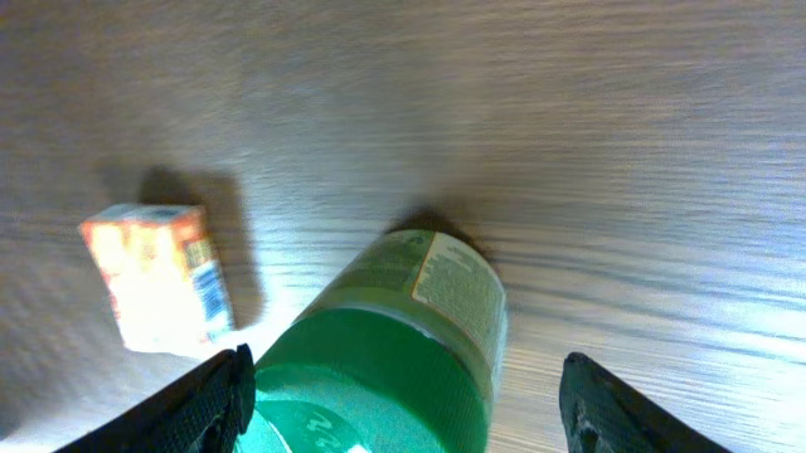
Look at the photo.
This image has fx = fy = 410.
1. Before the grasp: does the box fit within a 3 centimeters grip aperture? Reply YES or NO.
NO.
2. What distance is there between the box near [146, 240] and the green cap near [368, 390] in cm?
13.5 centimeters.
